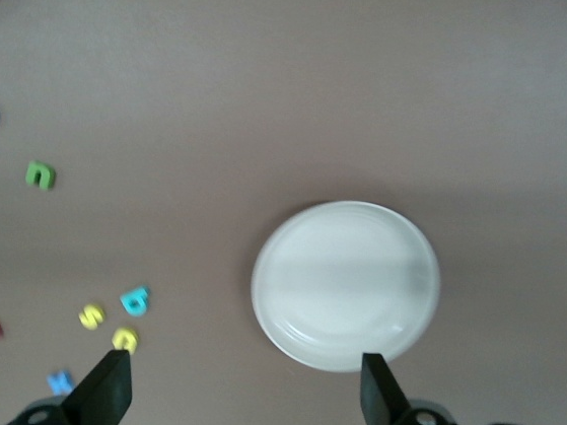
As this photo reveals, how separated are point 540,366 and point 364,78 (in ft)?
1.332

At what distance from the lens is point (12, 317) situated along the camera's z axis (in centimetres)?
44.5

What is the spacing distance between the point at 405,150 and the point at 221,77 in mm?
202

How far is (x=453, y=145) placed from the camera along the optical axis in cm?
41.3

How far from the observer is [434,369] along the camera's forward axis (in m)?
0.476

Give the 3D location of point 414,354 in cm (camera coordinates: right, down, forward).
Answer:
(15.7, 17.1, 47.0)

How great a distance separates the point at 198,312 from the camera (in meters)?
0.450

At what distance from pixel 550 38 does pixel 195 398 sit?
0.554 meters

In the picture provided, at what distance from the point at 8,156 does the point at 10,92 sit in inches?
2.56

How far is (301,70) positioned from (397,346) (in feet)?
1.040

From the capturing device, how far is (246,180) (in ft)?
1.362

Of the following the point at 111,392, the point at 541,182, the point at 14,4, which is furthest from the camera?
the point at 541,182

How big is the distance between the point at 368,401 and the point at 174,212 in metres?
0.328

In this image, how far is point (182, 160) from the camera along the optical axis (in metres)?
0.409

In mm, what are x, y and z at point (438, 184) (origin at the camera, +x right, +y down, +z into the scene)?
(166, -30, 422)

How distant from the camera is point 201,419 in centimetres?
48.4

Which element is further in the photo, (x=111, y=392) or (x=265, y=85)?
(x=265, y=85)

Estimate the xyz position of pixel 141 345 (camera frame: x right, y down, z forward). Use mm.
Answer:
(-169, 158, 458)

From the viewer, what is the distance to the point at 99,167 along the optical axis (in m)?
0.408

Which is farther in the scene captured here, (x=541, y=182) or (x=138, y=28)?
(x=541, y=182)

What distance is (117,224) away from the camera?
423mm

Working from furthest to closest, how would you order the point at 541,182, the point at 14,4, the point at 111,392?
the point at 541,182 → the point at 14,4 → the point at 111,392
